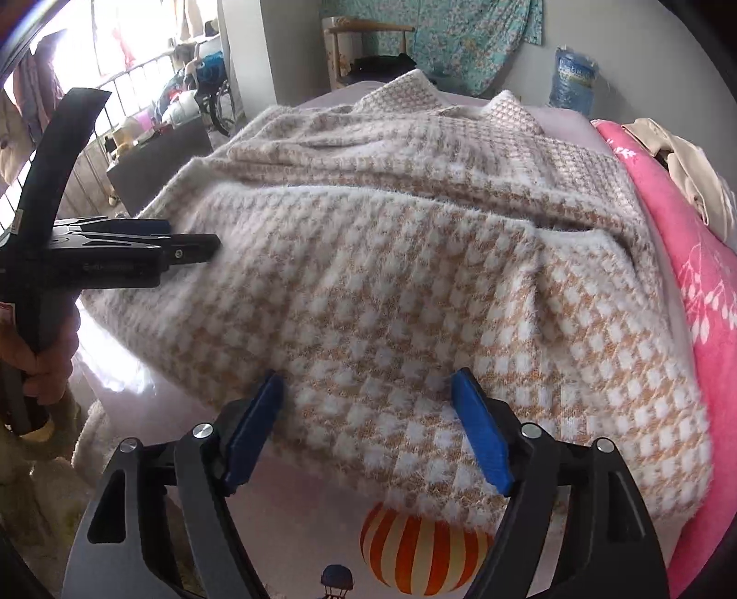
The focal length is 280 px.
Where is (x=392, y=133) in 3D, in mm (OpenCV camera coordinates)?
(22, -142, 204)

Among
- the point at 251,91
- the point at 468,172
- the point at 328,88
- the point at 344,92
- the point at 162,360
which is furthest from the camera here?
the point at 328,88

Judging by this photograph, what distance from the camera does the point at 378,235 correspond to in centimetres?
13.6

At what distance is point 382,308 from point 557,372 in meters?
0.085

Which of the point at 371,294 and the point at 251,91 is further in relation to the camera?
the point at 251,91

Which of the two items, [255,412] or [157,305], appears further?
[157,305]

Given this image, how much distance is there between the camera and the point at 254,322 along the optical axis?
0.121 meters

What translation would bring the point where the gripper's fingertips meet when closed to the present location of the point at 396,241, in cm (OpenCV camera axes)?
(1.4, -6.7, 0.5)

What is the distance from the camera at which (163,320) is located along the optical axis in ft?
0.429

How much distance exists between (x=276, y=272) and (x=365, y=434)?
0.084 metres

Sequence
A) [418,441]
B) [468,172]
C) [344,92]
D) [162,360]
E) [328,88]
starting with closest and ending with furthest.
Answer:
[418,441] < [162,360] < [468,172] < [344,92] < [328,88]

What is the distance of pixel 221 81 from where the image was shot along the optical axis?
4.045ft

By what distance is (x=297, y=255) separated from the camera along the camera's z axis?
134mm

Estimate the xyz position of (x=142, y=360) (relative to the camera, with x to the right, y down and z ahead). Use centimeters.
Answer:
(-13.2, 3.3, 12.8)

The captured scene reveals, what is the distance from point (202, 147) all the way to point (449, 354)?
4.893 feet

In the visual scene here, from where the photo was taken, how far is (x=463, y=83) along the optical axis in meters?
1.213

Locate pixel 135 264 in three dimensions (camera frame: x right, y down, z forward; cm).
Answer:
(-11.0, -1.9, 10.1)

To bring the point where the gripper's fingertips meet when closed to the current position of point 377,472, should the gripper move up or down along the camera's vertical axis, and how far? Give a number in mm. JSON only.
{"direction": "down", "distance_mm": 25}

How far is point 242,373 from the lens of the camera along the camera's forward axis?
112 millimetres

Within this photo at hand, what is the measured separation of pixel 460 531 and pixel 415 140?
0.253 meters

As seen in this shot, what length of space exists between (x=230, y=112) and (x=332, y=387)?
214.3 centimetres

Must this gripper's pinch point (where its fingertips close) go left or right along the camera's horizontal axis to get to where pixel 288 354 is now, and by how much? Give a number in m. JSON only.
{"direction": "left", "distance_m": 0.033}

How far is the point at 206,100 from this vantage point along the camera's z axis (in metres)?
1.300

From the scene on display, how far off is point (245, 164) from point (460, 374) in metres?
0.253

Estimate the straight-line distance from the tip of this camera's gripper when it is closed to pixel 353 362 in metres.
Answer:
0.023

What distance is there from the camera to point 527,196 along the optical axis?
0.492ft

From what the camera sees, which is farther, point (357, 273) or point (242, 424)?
point (357, 273)
